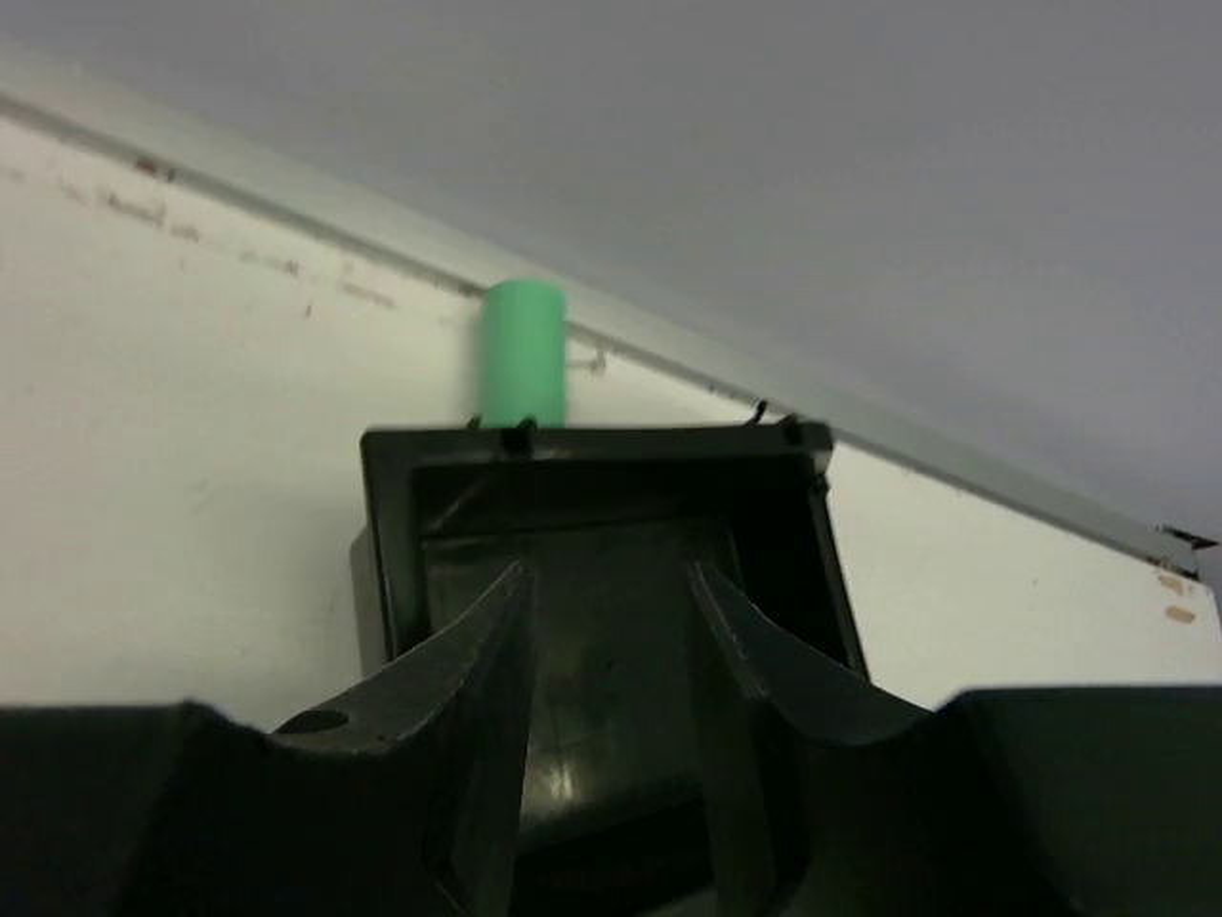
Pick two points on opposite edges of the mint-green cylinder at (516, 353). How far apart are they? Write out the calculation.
Physical span ≈ 2.7 cm
Opposite edges: (482, 353), (564, 353)
Apparent span = 564 - 482 = 82 px
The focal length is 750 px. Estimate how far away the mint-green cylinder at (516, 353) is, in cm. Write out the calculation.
Distance = focal length × physical span / apparent span = 750 × 2.7 / 82 = 24.7 cm
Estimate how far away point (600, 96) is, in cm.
25.8
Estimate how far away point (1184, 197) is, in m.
0.277
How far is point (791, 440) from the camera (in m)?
0.241
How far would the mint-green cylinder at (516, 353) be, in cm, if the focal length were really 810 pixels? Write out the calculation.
Distance = focal length × physical span / apparent span = 810 × 2.7 / 82 = 26.7 cm
